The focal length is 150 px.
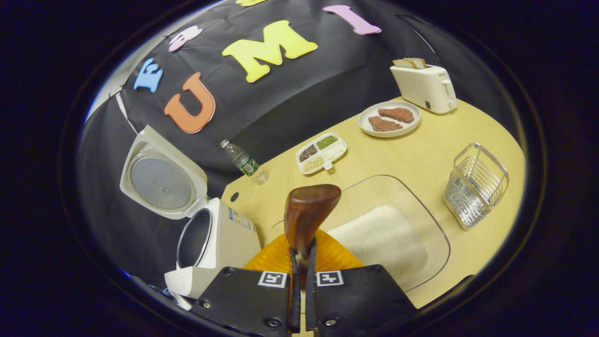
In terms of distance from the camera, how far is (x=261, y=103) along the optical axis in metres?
0.568

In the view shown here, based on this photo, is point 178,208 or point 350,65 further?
point 350,65

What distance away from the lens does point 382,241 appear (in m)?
0.188

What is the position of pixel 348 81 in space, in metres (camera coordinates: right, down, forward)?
(0.206, -0.429, 0.500)

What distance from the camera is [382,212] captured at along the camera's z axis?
0.222 metres

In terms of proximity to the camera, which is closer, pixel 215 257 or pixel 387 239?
pixel 215 257

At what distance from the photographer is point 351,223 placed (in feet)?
0.804

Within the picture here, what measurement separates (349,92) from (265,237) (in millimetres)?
676

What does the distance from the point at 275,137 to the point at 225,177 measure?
392 mm

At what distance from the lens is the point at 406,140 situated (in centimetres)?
30.6

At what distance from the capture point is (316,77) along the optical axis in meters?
0.500

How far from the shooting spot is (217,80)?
18.92 inches

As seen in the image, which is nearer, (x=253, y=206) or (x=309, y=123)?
(x=253, y=206)

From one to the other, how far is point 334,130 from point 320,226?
40.1cm

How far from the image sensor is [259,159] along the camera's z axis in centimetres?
72.4

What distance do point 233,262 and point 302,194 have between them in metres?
0.221

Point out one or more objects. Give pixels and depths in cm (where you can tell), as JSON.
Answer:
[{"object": "clear plastic bottle", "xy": [243, 162]}, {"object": "white plate", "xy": [388, 130], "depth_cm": 34.7}, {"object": "clear glass tray", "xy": [421, 220]}, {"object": "white toaster", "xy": [426, 84]}, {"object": "chopstick holder", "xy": [475, 185]}, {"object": "wooden spoon", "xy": [306, 213], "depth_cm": 8.3}]

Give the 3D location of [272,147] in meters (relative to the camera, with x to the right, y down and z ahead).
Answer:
(-0.131, -0.127, 0.690)
